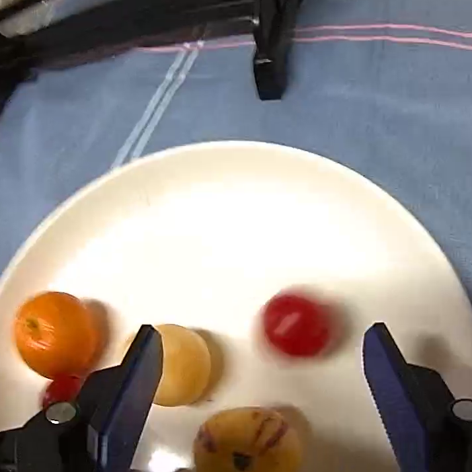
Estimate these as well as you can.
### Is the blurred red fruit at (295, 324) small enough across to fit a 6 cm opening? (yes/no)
yes

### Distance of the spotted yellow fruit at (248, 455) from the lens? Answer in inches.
It's about 5.0 in away.

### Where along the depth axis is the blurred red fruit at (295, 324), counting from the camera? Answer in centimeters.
Estimated at 15.6 cm.

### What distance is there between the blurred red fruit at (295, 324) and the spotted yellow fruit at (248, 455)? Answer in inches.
Roughly 2.1 in.

